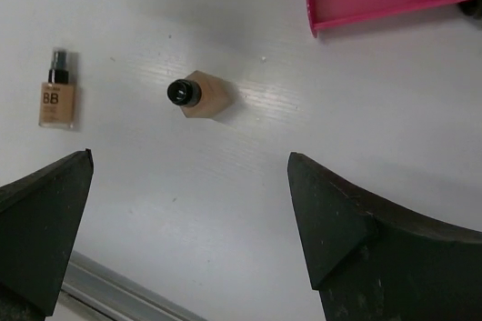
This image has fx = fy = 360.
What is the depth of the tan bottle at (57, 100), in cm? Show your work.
Physical size ≈ 9.5 cm
Edge pixels: (55, 128), (62, 49)
Size in the image = sqrt((62 - 55)^2 + (128 - 49)^2) = 79 px
Depth = focal length * physical size / size in the image = 360 * 9.5 / 79 = 43.3 cm
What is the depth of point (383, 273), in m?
0.07
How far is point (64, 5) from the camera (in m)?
0.45
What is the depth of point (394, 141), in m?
0.31
